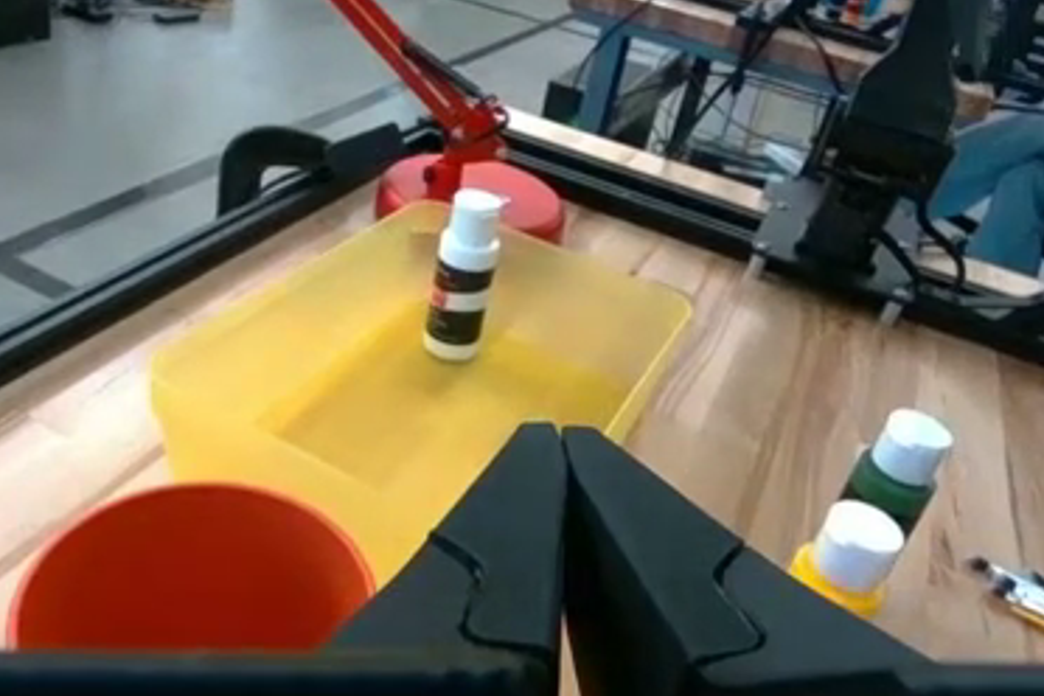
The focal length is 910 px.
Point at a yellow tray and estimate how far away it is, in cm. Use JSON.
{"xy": [312, 411], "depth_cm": 48.5}
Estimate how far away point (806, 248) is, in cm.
72.3
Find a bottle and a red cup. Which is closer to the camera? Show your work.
Bottle: pixel (470, 237), depth ≈ 50.2 cm
Red cup: pixel (200, 568), depth ≈ 26.5 cm
Compare the depths: 26.5 < 50.2
Closer to the camera: red cup
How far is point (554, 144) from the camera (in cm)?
85.1
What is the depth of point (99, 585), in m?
0.247
